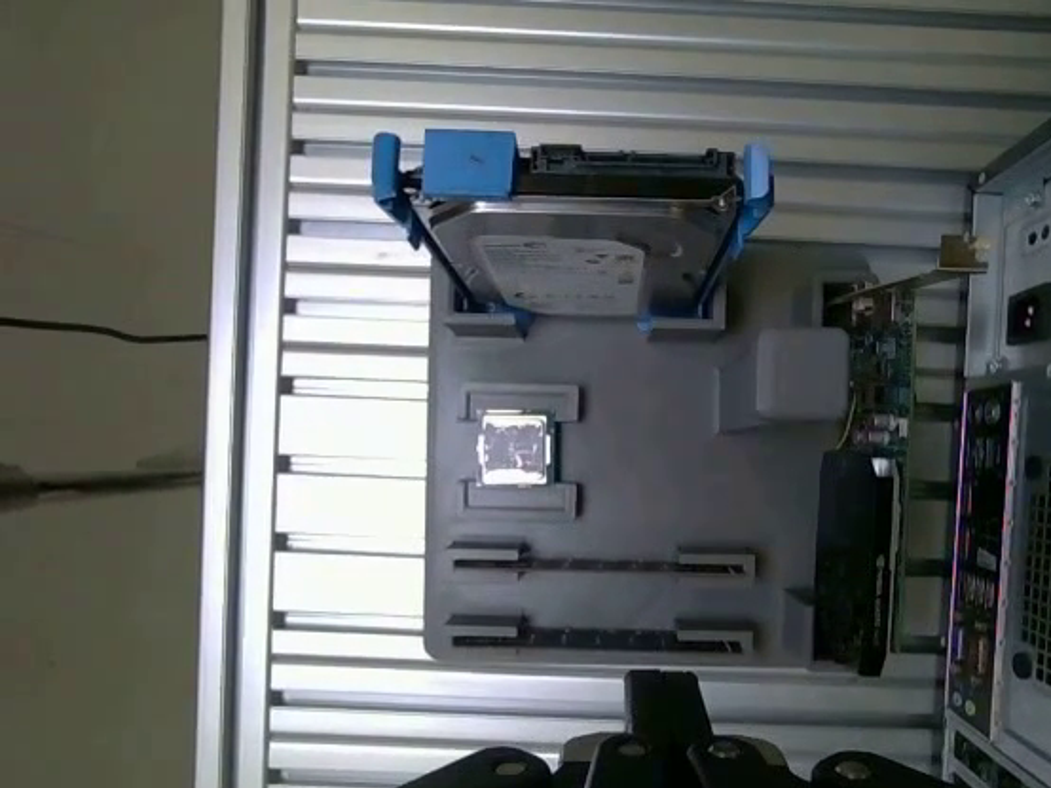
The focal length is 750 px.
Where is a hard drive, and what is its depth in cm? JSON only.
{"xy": [551, 228], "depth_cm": 23.8}
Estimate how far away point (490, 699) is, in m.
0.378
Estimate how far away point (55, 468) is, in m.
1.176
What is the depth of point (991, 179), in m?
0.350
